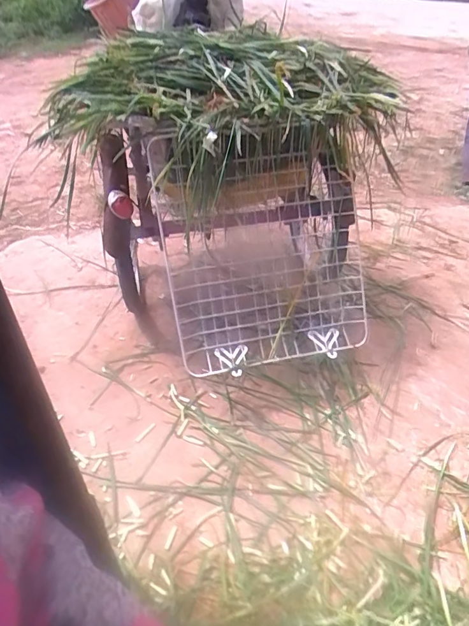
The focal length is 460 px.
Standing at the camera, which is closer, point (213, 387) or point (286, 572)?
point (286, 572)

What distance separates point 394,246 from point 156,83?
103.7 centimetres

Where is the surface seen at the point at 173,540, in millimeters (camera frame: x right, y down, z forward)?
(-113, 423, 855)

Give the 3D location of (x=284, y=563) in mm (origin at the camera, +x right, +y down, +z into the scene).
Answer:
(86, 428, 789)

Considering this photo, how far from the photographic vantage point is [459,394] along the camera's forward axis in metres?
1.125

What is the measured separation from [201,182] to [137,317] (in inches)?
20.75

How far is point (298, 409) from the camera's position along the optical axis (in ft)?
3.587

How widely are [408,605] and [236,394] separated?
1.805 ft

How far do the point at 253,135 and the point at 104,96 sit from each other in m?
0.303

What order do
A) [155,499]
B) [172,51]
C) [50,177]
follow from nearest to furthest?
[155,499]
[172,51]
[50,177]

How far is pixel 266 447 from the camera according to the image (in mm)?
1013

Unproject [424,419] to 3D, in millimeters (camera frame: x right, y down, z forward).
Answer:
(441, 246, 1070)

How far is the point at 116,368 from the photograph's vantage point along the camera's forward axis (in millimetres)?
1246

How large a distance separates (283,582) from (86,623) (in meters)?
0.474

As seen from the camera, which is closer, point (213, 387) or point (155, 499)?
point (155, 499)

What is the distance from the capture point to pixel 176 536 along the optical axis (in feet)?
2.827

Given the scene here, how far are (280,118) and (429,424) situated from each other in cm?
75.5

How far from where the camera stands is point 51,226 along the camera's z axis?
6.325 feet

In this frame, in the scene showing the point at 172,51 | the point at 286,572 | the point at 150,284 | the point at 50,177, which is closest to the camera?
the point at 286,572

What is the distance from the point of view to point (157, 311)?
1418 millimetres

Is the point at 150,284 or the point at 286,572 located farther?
the point at 150,284

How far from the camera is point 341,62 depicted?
1.037m

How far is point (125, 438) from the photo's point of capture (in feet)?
3.479
